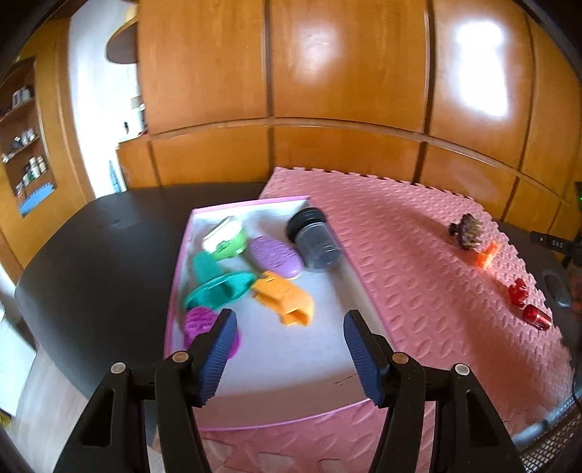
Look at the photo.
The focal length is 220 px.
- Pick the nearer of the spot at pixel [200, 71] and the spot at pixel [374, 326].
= spot at pixel [374, 326]
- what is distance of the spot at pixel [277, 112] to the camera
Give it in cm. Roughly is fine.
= 45
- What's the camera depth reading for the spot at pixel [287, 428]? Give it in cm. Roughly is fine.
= 14
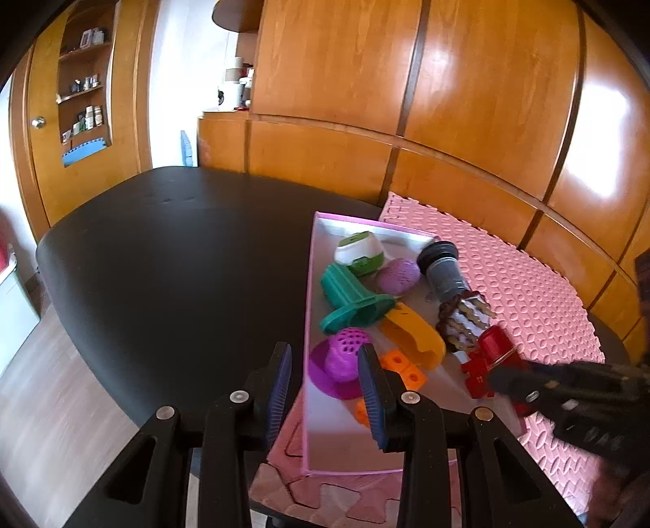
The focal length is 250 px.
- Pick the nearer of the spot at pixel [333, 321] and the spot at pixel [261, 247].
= spot at pixel [333, 321]
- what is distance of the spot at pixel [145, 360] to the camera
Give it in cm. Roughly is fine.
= 19
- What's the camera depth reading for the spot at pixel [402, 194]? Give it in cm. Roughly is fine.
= 54
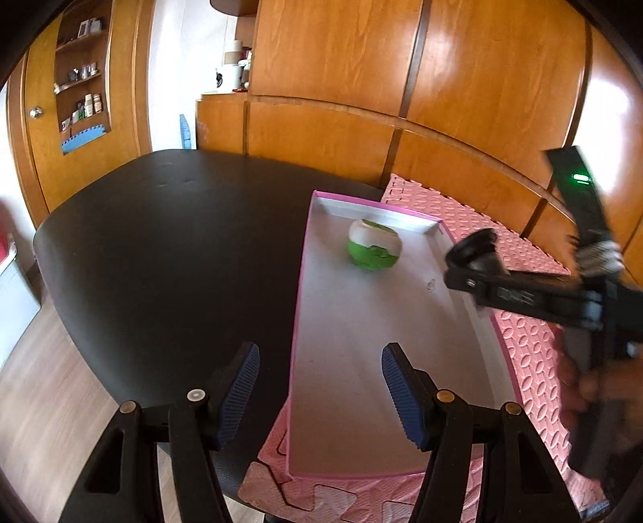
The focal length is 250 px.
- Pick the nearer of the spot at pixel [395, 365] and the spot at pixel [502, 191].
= spot at pixel [395, 365]
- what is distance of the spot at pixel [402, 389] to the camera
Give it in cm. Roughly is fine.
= 8
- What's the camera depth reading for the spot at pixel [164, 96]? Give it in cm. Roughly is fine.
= 102
